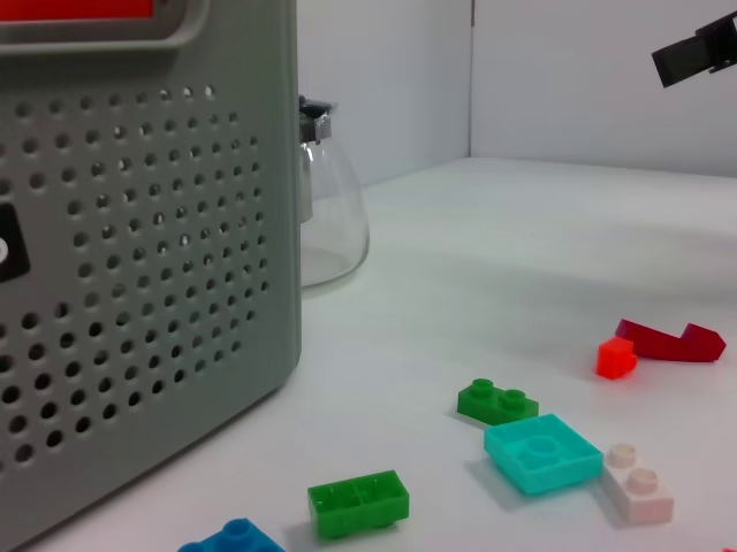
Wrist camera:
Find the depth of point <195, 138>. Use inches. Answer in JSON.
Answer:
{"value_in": 9.8}
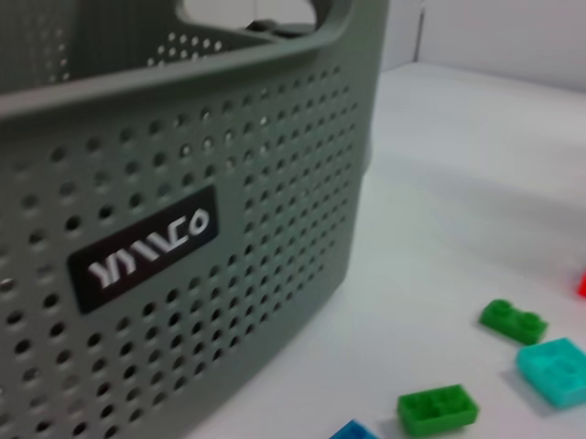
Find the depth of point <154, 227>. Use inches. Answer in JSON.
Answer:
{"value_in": 6.8}
